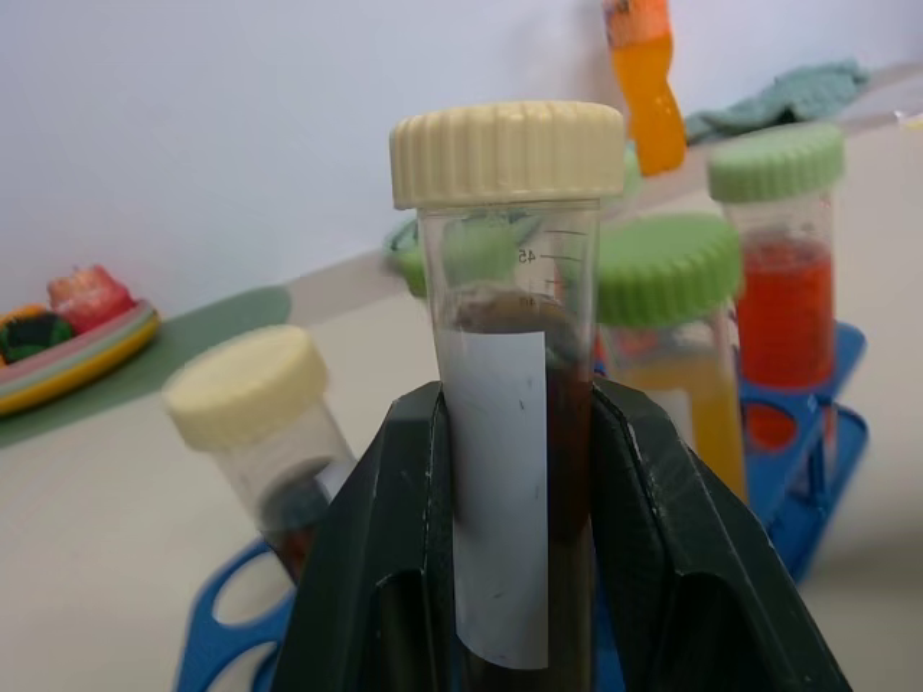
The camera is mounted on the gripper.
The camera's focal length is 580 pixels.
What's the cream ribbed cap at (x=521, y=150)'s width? roughly 1.2 cm
